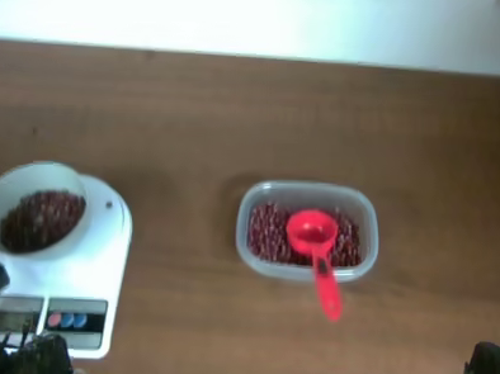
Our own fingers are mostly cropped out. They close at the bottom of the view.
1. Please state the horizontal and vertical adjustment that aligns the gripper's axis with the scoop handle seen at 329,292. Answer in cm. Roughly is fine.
right by 5 centimeters, down by 18 centimeters
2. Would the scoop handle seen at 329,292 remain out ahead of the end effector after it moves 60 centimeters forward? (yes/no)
no
